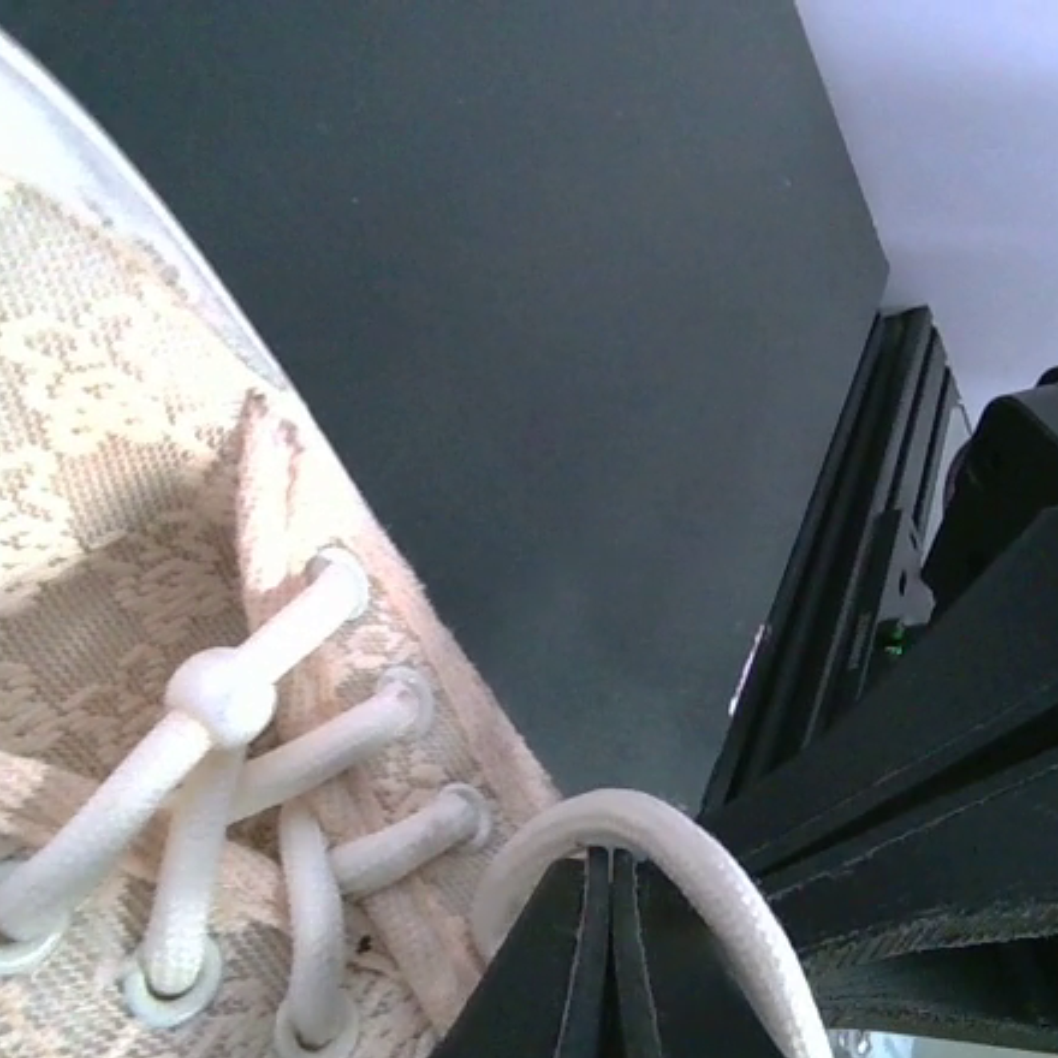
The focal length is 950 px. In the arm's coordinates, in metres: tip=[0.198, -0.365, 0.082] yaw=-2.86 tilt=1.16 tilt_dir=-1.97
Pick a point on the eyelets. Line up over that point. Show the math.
Eyelets: pixel (174, 1011)
Going straight down, the gripper lands at: (606, 910)
Offset right in the picture ≈ -0.029 m
Offset up in the picture ≈ -0.009 m
Picture right, in the arm's axes = (cos(yaw), sin(yaw)) = (cos(-2.86), sin(-2.86)) = (-0.961, -0.278)
Picture up, in the arm's axes = (-sin(yaw), cos(yaw)) = (0.278, -0.961)
Move = offset right · picture right + offset up · picture up = -0.029 · (-0.961, -0.278) + (-0.009) · (0.278, -0.961) = (0.025, 0.017) m
New position = tip + move = (0.198, -0.365) + (0.025, 0.017) = (0.223, -0.348) m
Distance to move = √(0.025² + 0.017²) = 0.030 m
Already lined up (within 0.02 m)? 0.030 ≥ 0.02, so no
